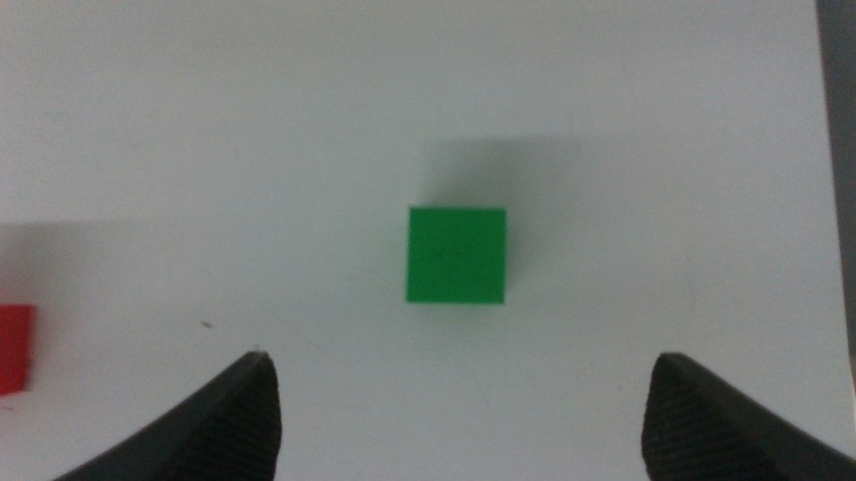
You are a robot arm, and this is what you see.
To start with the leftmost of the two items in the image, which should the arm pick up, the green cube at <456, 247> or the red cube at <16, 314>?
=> the red cube
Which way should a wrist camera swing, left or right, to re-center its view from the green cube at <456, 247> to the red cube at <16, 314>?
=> left
